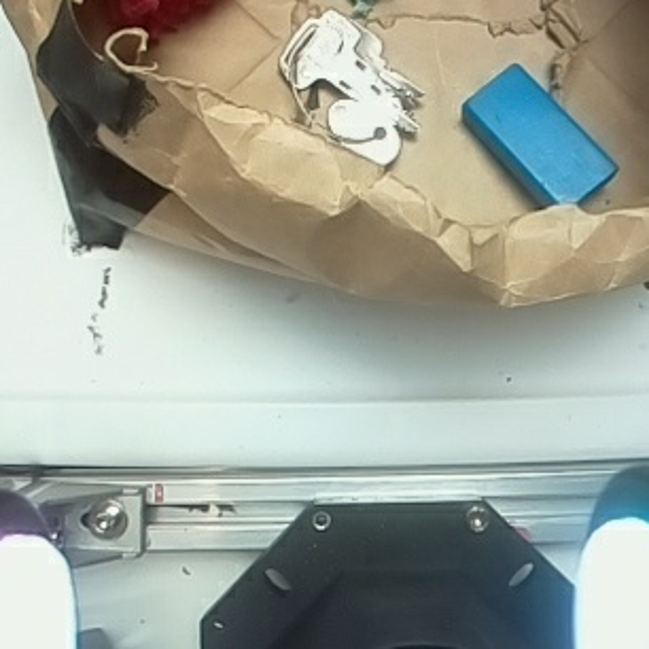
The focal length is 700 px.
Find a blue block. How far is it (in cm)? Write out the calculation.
Pixel: (518, 121)
Endpoints: (486, 88), (588, 196)
Apparent size = sqrt((588 - 486)^2 + (196 - 88)^2) = 149 px
Real size: about 6.0 cm
Distance from the camera = focal length * real size / apparent size = 700 * 6.0 / 149 = 28.2 cm
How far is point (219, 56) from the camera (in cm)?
30.4
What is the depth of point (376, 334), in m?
0.29
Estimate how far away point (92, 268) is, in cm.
29.6
